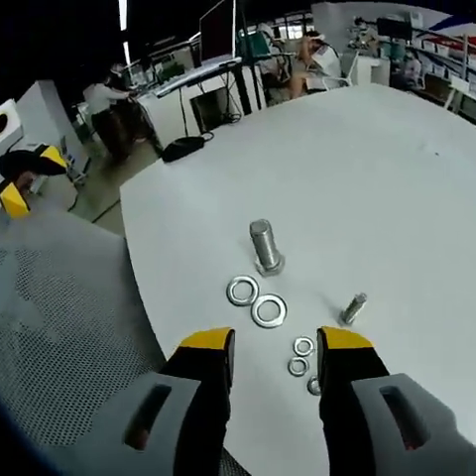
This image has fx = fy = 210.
Operator: Could you work out the distance between the thick bolt at (x=269, y=263) and the small washer at (x=236, y=301), in millimeters?
Robot: 53 mm.
Operator: Would you mind estimating how wide the small washer at (x=236, y=301) is, in millimeters?
Robot: 35 mm.
Operator: Work out how far the small washer at (x=236, y=301) is from the camera's viewpoint. Measure in millimeters.
Robot: 210 mm.
